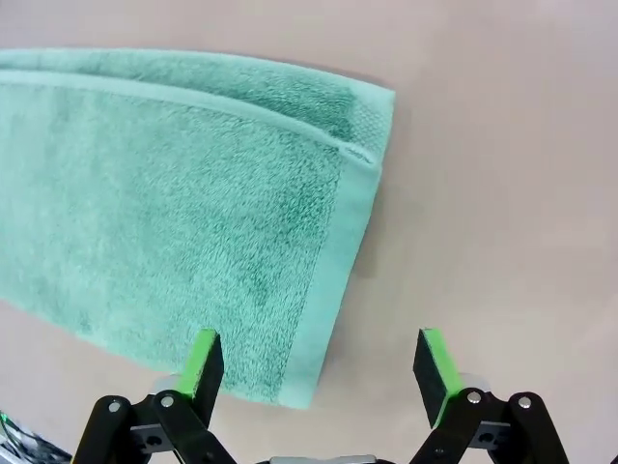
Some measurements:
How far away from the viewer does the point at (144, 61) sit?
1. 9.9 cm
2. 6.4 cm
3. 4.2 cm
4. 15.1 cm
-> 4. 15.1 cm
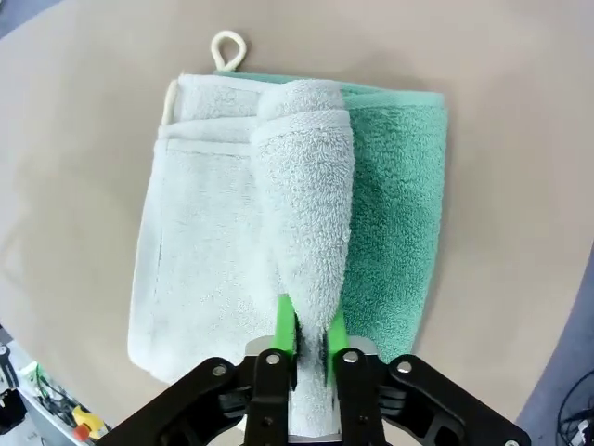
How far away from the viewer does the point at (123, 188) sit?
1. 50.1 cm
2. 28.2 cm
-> 2. 28.2 cm
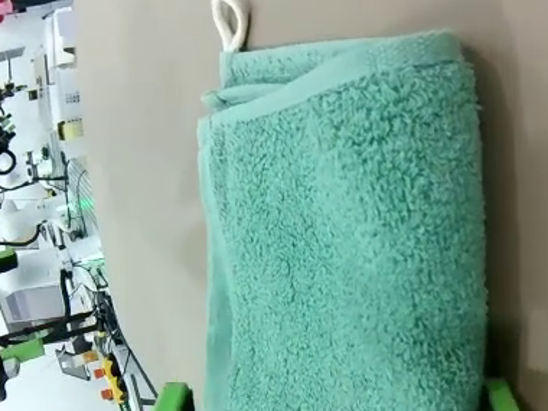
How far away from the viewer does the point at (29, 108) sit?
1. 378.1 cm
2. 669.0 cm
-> 1. 378.1 cm
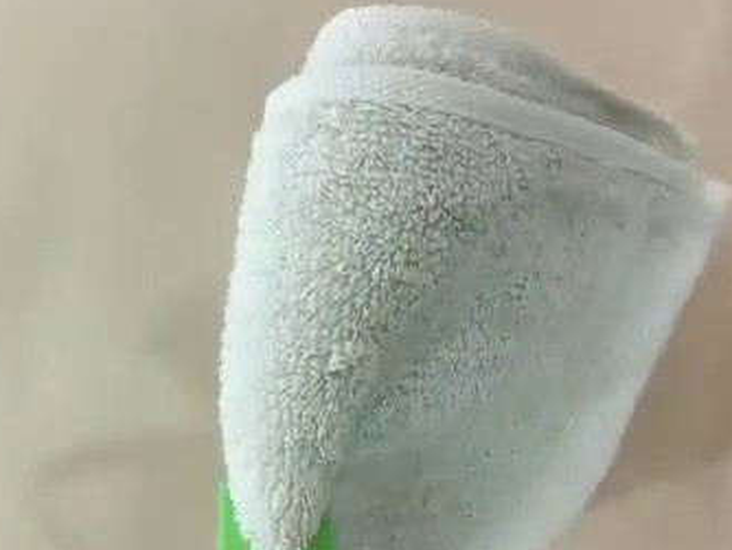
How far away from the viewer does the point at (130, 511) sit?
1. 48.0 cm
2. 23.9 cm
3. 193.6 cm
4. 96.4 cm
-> 1. 48.0 cm
